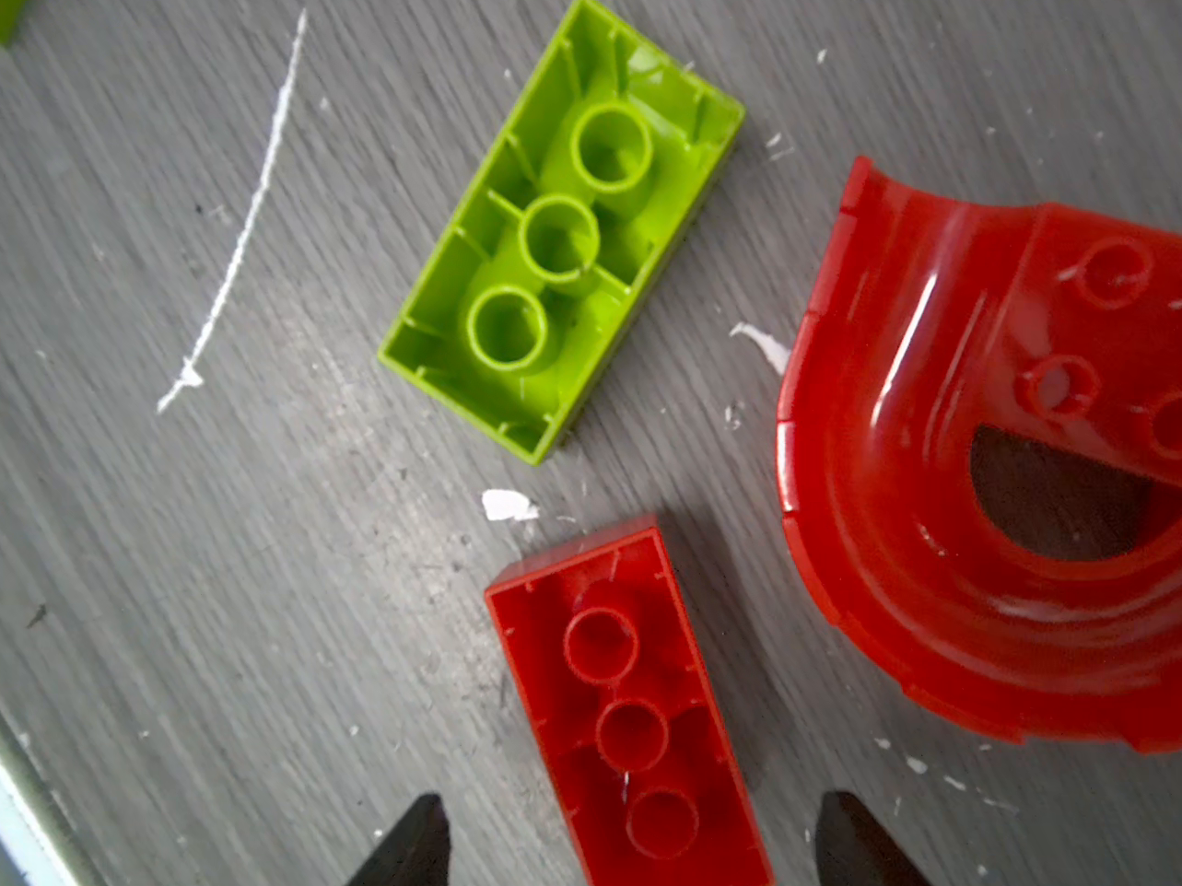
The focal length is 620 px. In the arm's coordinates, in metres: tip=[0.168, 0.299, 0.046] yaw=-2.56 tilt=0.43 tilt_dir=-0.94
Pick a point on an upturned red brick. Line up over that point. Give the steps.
Upturned red brick: pixel (636, 745)
Going straight down, the gripper lands at: (655, 780)
Error right in the image ~ -0.003 m
Error up in the image ~ 0.006 m
Image right, in the arm's axes = (cos(yaw), sin(yaw)) = (cos(-2.56), sin(-2.56)) = (-0.836, -0.549)
Image up, in the arm's axes = (-sin(yaw), cos(yaw)) = (0.549, -0.836)
Move = error right * image right + error up * image up = -0.003 * (-0.836, -0.549) + 0.006 * (0.549, -0.836) = (0.006, -0.003) m
Target = tip + move = (0.168, 0.299) + (0.006, -0.003) = (0.174, 0.296) m
Length of the move = sqrt(0.006**2 + (-0.003)**2) = 0.007 m
Lined up before the move (within 0.02 m)? 0.007 < 0.02, so yes
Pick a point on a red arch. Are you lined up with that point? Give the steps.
Red arch: pixel (1085, 486)
Going straight down, the gripper lands at: (655, 780)
Error right in the image ~ 0.085 m
Error up in the image ~ 0.047 m
Image right, in the arm's axes = (cos(yaw), sin(yaw)) = (cos(-2.56), sin(-2.56)) = (-0.836, -0.549)
Image up, in the arm's axes = (-sin(yaw), cos(yaw)) = (0.549, -0.836)
Move = error right * image right + error up * image up = 0.085 * (-0.836, -0.549) + 0.047 * (0.549, -0.836) = (-0.045, -0.086) m
Target = tip + move = (0.168, 0.299) + (-0.045, -0.086) = (0.123, 0.213) m
Length of the move = sqrt((-0.045)**2 + (-0.086)**2) = 0.097 m
Lined up (within 0.02 m)? 0.097 >= 0.02, so no
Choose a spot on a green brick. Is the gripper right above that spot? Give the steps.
Green brick: pixel (557, 227)
Going straight down, the gripper lands at: (655, 780)
Error right in the image ~ -0.017 m
Error up in the image ~ 0.088 m
Image right, in the arm's axes = (cos(yaw), sin(yaw)) = (cos(-2.56), sin(-2.56)) = (-0.836, -0.549)
Image up, in the arm's axes = (-sin(yaw), cos(yaw)) = (0.549, -0.836)
Move = error right * image right + error up * image up = -0.017 * (-0.836, -0.549) + 0.088 * (0.549, -0.836) = (0.063, -0.064) m
Target = tip + move = (0.168, 0.299) + (0.063, -0.064) = (0.231, 0.235) m
Length of the move = sqrt(0.063**2 + (-0.064)**2) = 0.090 m
Lined up (within 0.02 m)? 0.090 >= 0.02, so no
